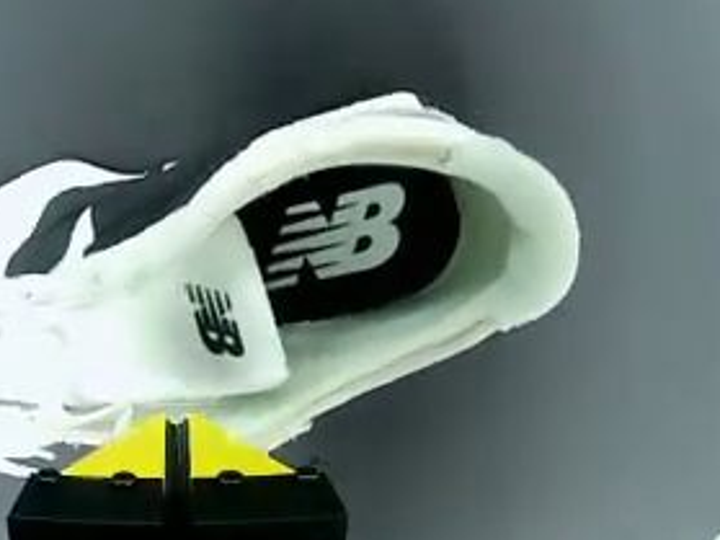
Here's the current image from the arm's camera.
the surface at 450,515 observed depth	12in.
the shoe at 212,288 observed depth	6in.
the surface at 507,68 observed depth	10in.
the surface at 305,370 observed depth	7in.
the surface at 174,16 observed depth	8in.
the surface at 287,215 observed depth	8in.
